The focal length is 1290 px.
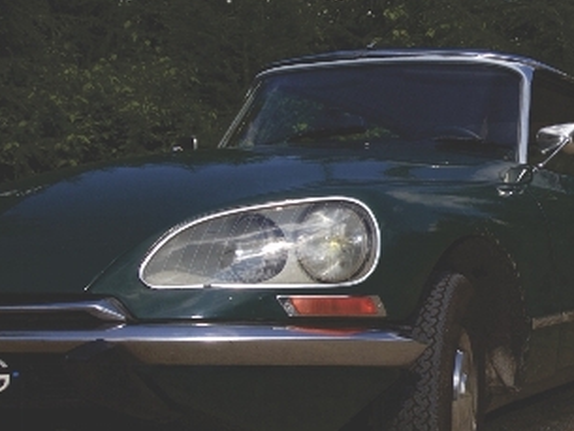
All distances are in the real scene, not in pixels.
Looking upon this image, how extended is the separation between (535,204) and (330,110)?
1091 millimetres

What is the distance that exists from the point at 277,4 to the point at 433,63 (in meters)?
9.52

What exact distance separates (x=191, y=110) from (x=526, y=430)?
8446mm

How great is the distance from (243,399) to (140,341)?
0.34 meters

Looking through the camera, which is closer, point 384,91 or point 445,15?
point 384,91

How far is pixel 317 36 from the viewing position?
1489cm

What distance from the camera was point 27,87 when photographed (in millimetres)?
13230

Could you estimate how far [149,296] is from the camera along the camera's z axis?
3.65 metres

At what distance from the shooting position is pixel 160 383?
3532 mm

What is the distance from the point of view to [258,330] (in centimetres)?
361

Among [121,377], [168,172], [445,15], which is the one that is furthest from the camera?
[445,15]

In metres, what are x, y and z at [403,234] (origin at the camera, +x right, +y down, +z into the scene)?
(0.35, 0.06, 3.88)

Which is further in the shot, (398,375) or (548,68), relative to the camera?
(548,68)

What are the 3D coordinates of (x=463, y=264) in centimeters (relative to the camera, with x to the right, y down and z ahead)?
(59, 16, 426)

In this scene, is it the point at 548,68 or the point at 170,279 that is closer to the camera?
the point at 170,279

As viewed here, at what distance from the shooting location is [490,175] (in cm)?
465

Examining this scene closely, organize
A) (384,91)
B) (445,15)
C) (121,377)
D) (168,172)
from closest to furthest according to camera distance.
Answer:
(121,377) → (168,172) → (384,91) → (445,15)

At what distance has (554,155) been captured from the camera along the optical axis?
4903mm

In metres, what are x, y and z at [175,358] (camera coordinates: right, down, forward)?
(-0.29, 0.38, 3.50)

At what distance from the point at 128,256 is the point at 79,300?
0.19m

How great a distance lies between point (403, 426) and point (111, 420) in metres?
0.86

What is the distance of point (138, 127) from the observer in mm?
13308

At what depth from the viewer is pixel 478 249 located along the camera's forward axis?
4.32m
